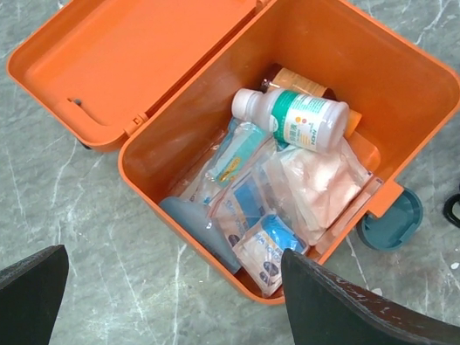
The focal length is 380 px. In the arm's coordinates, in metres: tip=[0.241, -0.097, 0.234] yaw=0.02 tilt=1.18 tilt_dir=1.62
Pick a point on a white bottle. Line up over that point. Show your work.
White bottle: pixel (304, 118)
Going straight down, the gripper lands at: (196, 296)
Offset right in the picture ~ 0.093 m
Offset up in the picture ~ 0.138 m
Picture right, in the arm's axes = (cos(yaw), sin(yaw)) = (cos(0.02), sin(0.02)) = (1.000, 0.020)
Picture up, in the arm's axes = (-sin(yaw), cos(yaw)) = (-0.020, 1.000)
Move = offset right * picture right + offset up * picture up = 0.093 * (1.000, 0.020) + 0.138 * (-0.020, 1.000) = (0.090, 0.140) m
Goal = tip + move = (0.241, -0.097) + (0.090, 0.140) = (0.331, 0.043) m
Distance to move = sqrt(0.090**2 + 0.140**2) = 0.166 m
Lined up before the move (within 0.02 m)? 0.166 >= 0.02, so no
